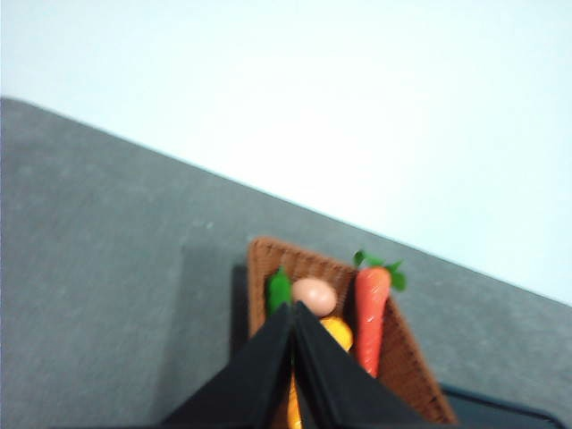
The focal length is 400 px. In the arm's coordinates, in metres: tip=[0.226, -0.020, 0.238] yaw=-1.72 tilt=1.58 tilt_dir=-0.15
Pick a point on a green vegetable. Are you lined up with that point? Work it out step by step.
Green vegetable: pixel (279, 290)
Where the gripper would land if lowered straight down: below the picture
Gap right in the picture ≈ 0.052 m
Gap up in the picture ≈ 0.295 m
Picture right, in the arm's axes = (cos(yaw), sin(yaw)) = (cos(-1.72), sin(-1.72)) = (-0.149, -0.989)
Picture up, in the arm's axes = (-sin(yaw), cos(yaw)) = (0.989, -0.149)
Move = gap right · picture right + gap up · picture up = 0.052 · (-0.149, -0.989) + 0.295 · (0.989, -0.149) = (0.284, -0.095) m
Target = tip + move = (0.226, -0.020) + (0.284, -0.095) = (0.510, -0.115) m
Distance to move = √(0.284² + (-0.095)²) = 0.299 m
Lined up (within 0.02 m)? 0.299 ≥ 0.02, so no
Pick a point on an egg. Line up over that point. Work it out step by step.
Egg: pixel (315, 292)
Where the gripper would land if lowered straight down: below the picture
Gap right in the picture ≈ 0.097 m
Gap up in the picture ≈ 0.316 m
Picture right, in the arm's axes = (cos(yaw), sin(yaw)) = (cos(-1.72), sin(-1.72)) = (-0.149, -0.989)
Picture up, in the arm's axes = (-sin(yaw), cos(yaw)) = (0.989, -0.149)
Move = gap right · picture right + gap up · picture up = 0.097 · (-0.149, -0.989) + 0.316 · (0.989, -0.149) = (0.298, -0.143) m
Target = tip + move = (0.226, -0.020) + (0.298, -0.143) = (0.524, -0.163) m
Distance to move = √(0.298² + (-0.143)²) = 0.331 m
Already lined up (within 0.02 m)? 0.331 ≥ 0.02, so no
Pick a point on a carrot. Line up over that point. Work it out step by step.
Carrot: pixel (374, 281)
Where the gripper would land if lowered straight down: below the picture
Gap right in the picture ≈ 0.163 m
Gap up in the picture ≈ 0.339 m
Picture right, in the arm's axes = (cos(yaw), sin(yaw)) = (cos(-1.72), sin(-1.72)) = (-0.149, -0.989)
Picture up, in the arm's axes = (-sin(yaw), cos(yaw)) = (0.989, -0.149)
Move = gap right · picture right + gap up · picture up = 0.163 · (-0.149, -0.989) + 0.339 · (0.989, -0.149) = (0.311, -0.212) m
Target = tip + move = (0.226, -0.020) + (0.311, -0.212) = (0.537, -0.232) m
Distance to move = √(0.311² + (-0.212)²) = 0.376 m
Already lined up (within 0.02 m)? 0.376 ≥ 0.02, so no
